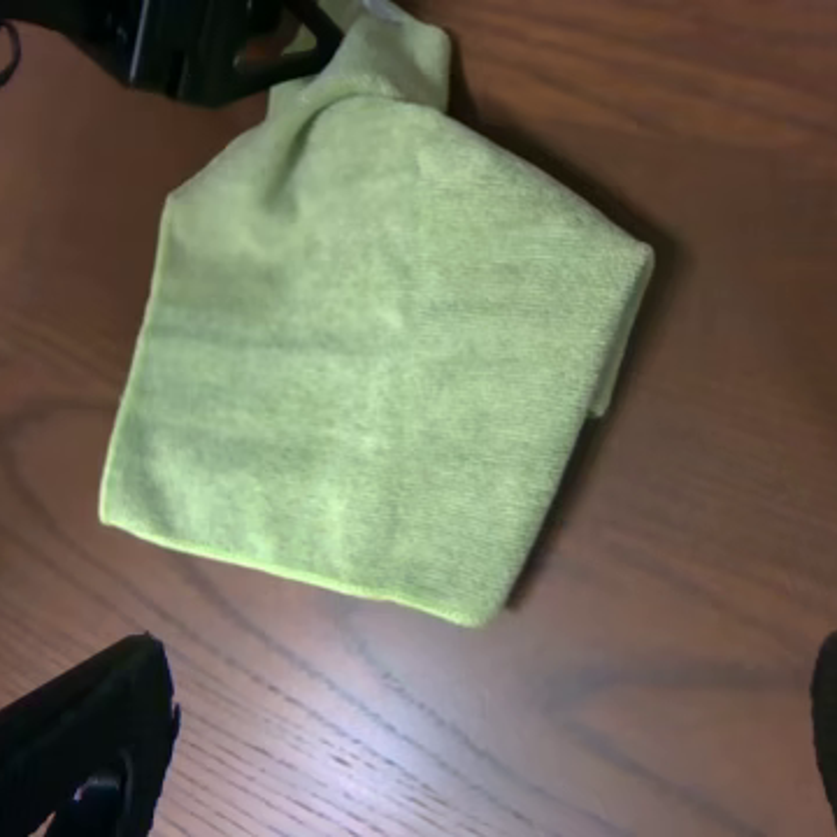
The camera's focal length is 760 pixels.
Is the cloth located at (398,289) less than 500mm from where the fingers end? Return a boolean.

true

